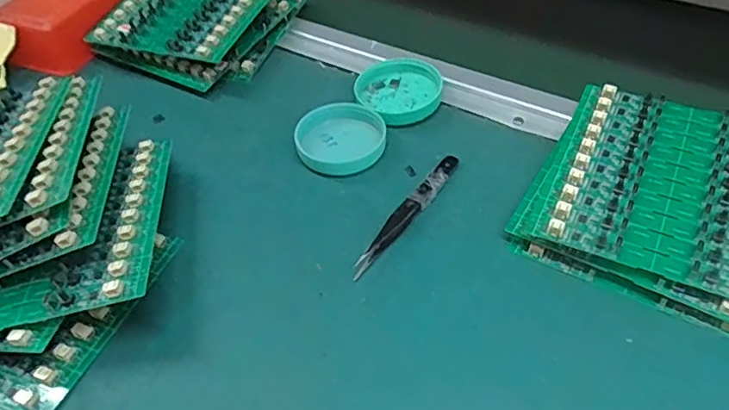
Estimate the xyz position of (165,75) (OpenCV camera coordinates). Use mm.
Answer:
(-173, -113, 494)

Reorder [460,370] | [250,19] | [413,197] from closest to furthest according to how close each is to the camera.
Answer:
[460,370], [413,197], [250,19]

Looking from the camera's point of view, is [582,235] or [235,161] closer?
[582,235]

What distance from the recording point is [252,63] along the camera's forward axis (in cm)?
49.8

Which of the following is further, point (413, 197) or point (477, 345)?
point (413, 197)

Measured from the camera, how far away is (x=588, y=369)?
0.290 meters

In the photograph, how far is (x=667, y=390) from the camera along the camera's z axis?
0.913 feet

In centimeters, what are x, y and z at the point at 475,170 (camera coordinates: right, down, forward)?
(7.6, -2.4, 39.0)

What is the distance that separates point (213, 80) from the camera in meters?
0.481

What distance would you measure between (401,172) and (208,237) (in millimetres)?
137

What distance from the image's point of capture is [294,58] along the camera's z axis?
50.1 centimetres

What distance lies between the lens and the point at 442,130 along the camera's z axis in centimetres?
41.9

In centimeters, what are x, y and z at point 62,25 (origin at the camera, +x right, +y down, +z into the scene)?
(-27.7, -16.5, 52.0)

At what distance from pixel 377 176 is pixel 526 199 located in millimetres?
103

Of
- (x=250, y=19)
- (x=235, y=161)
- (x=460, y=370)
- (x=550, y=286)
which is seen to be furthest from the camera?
(x=250, y=19)

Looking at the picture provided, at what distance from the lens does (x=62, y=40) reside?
536mm

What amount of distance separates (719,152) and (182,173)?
352 millimetres

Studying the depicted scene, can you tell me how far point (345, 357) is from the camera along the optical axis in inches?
11.99

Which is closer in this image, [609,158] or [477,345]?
[477,345]

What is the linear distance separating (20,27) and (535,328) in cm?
49.8

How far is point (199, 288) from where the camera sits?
0.343 m

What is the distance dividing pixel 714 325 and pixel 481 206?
143 millimetres

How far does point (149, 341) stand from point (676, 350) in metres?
0.282
